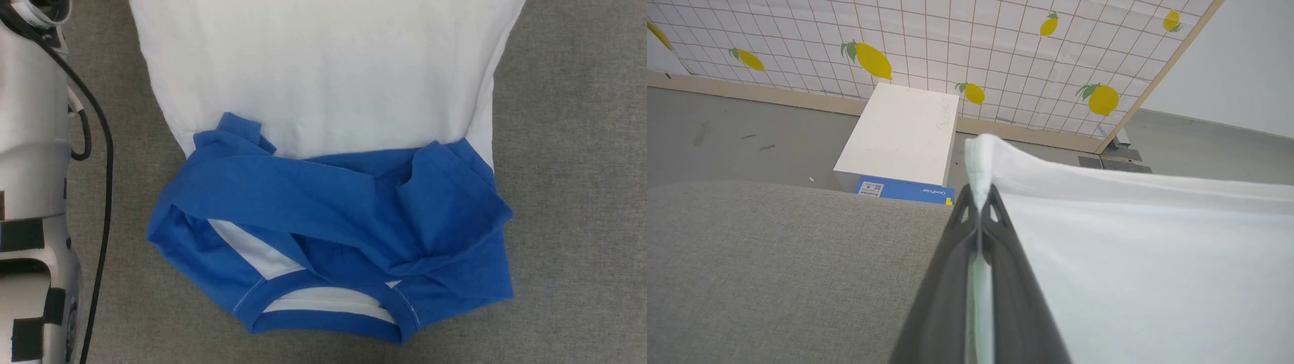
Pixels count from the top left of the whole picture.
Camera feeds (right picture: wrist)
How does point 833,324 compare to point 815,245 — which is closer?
point 833,324

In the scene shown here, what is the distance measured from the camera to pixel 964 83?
65.7 cm

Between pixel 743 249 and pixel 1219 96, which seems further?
pixel 1219 96

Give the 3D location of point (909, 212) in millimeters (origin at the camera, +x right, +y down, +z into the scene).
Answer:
(-60, 40, 247)

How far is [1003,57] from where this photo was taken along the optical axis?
23.18 inches

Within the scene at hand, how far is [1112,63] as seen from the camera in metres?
0.575

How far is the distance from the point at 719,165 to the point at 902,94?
1.779ft

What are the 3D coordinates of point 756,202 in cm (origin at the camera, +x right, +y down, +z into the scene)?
(-20.7, 2.9, 23.5)

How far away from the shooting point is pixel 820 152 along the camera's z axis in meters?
0.715

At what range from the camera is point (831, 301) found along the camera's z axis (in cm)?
18.7

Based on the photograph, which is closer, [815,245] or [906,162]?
[815,245]

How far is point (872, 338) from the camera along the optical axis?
0.175 meters

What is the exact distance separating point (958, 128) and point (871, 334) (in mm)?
670

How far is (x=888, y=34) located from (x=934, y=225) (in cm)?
51.6

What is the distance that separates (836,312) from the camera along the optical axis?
182 mm

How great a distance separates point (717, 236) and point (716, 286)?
0.048 metres

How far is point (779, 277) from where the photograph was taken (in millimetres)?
194

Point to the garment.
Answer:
(1127, 262)
